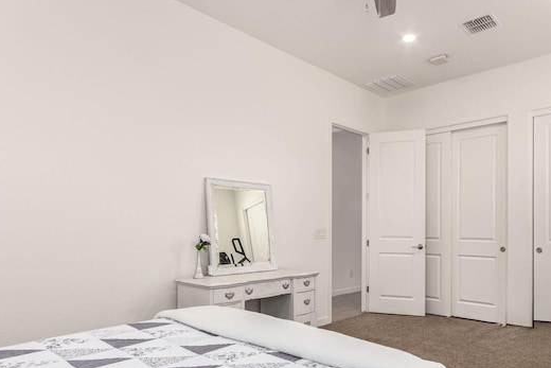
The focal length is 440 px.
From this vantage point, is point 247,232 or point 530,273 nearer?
point 247,232

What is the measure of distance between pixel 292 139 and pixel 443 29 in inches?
68.8

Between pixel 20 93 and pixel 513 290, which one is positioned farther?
pixel 513 290

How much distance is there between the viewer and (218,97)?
3815mm

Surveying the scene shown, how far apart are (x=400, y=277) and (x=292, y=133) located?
2.27 m

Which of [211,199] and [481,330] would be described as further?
[481,330]

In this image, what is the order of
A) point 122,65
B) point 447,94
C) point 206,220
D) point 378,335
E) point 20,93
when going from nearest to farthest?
point 20,93, point 122,65, point 206,220, point 378,335, point 447,94

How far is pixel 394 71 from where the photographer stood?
5.06 metres

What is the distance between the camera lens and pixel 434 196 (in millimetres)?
5503

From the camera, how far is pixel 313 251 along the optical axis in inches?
187

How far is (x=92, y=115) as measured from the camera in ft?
9.57

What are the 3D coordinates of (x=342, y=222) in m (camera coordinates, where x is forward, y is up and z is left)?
(7.42, -0.64, -1.13)

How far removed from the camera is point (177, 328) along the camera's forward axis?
6.67 feet

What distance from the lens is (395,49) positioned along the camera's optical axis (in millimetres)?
4419

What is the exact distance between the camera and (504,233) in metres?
4.91

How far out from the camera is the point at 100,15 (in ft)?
9.78

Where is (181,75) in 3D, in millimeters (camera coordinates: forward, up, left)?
(3504, 882, 765)

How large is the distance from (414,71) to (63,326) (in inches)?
171

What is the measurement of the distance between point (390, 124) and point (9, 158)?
469 cm

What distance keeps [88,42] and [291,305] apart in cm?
265

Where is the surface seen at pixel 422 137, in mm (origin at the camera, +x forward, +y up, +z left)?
(5404, 576, -1800)

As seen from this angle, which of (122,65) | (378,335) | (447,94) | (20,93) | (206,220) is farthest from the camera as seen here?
(447,94)

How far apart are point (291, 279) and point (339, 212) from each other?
3.70 meters
